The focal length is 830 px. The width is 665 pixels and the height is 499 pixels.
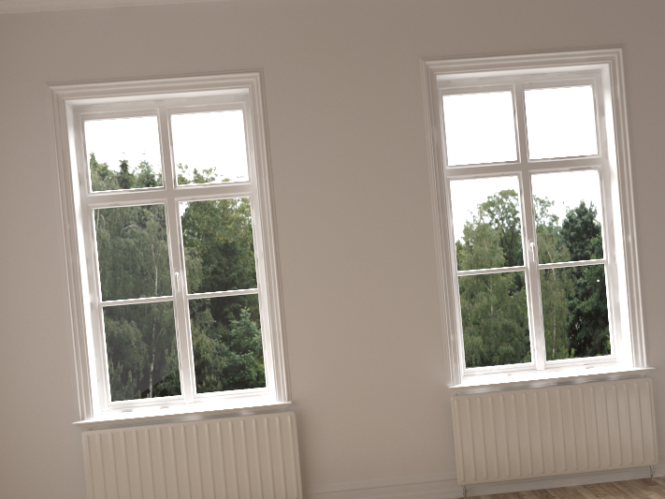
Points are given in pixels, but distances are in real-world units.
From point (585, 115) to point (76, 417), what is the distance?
3.56 meters

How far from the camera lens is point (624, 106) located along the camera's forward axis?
4.96 meters

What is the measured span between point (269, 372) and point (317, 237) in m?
0.88

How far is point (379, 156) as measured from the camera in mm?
4919

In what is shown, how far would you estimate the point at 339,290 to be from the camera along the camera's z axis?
4.89 meters

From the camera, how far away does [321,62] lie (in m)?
4.93

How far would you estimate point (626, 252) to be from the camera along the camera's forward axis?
16.2ft

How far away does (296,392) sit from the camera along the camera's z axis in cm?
486

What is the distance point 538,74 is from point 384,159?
1137mm

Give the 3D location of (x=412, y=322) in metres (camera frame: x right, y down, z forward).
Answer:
(0.47, 0.43, 4.89)

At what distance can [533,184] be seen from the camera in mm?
5139

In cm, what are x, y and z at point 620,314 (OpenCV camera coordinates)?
(180, 40, 507)

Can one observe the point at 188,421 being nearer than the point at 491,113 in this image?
Yes

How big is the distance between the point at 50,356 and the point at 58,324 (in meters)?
0.19

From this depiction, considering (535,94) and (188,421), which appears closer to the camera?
(188,421)

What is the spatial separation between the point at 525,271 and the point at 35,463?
123 inches

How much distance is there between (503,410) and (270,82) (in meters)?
2.35

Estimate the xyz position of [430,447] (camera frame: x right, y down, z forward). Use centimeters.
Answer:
(58, 118, 486)

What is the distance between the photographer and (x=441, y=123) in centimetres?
511

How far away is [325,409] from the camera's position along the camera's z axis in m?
4.86

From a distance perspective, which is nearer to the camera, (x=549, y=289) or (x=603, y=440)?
(x=603, y=440)
